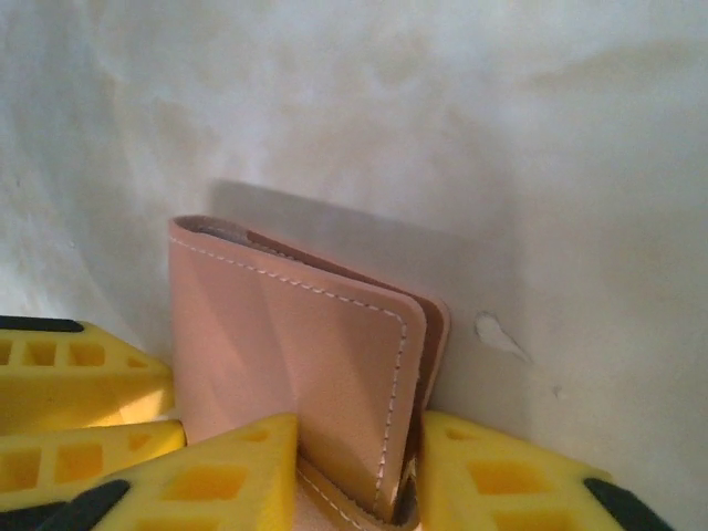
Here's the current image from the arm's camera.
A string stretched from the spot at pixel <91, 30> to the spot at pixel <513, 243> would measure 16 cm.
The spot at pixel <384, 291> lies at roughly 8 cm from the camera.
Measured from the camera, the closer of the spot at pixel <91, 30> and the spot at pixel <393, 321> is the spot at pixel <393, 321>.
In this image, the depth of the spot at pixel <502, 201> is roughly 8 cm.
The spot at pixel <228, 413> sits 11 cm from the camera.
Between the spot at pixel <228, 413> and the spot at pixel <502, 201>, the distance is 8 cm.
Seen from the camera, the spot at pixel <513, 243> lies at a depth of 8 cm.
